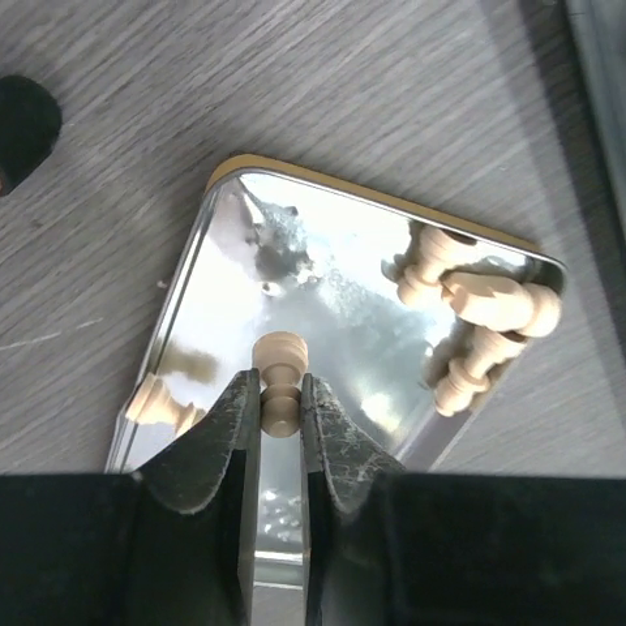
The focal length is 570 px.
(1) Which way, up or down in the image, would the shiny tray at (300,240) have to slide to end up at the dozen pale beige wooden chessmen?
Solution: Down
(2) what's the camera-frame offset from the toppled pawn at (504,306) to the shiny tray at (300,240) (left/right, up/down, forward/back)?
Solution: Left 2.4 inches, up 0.8 inches, back 0.0 inches
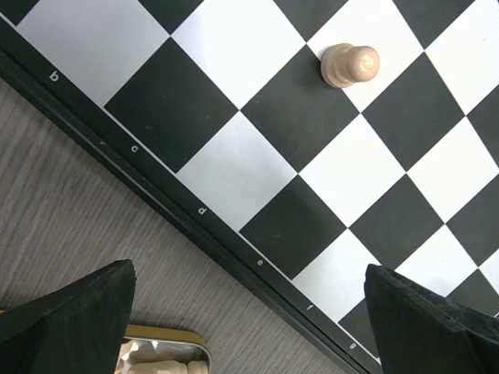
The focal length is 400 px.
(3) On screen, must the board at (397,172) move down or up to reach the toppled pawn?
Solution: Up
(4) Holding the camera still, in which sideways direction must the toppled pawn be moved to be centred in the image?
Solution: Left
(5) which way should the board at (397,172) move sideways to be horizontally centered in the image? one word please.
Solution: Left
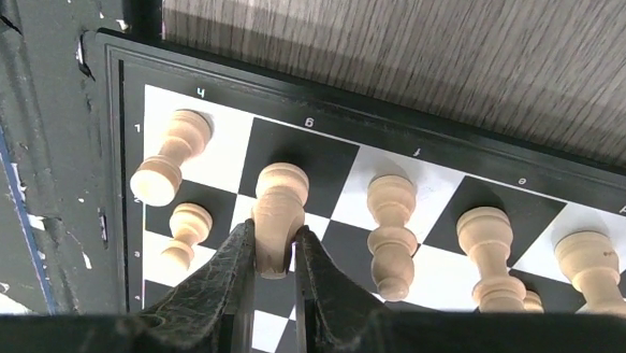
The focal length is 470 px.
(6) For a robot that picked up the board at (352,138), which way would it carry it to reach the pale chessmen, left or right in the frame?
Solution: Left
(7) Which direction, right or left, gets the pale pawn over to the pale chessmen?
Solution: Left
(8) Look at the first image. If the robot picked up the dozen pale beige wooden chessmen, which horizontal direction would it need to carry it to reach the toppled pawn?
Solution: Right
